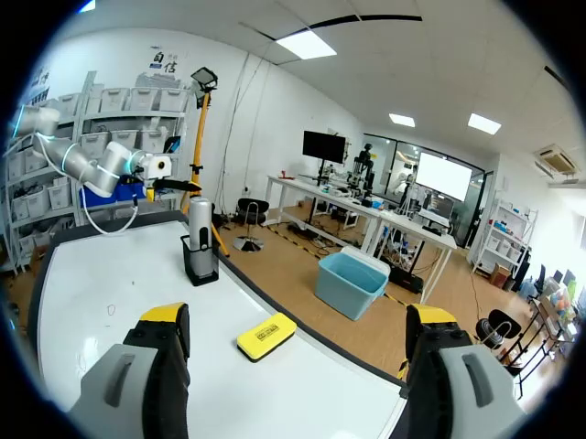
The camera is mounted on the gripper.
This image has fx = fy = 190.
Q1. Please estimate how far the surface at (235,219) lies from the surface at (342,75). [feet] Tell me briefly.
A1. Just about 9.7 ft.

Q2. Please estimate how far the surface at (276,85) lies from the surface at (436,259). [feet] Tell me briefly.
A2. Just about 13.9 ft.

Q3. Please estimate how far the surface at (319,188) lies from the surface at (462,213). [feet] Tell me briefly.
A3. Just about 14.9 ft.

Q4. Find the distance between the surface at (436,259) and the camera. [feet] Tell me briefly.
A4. The surface at (436,259) sits about 9.6 ft away.

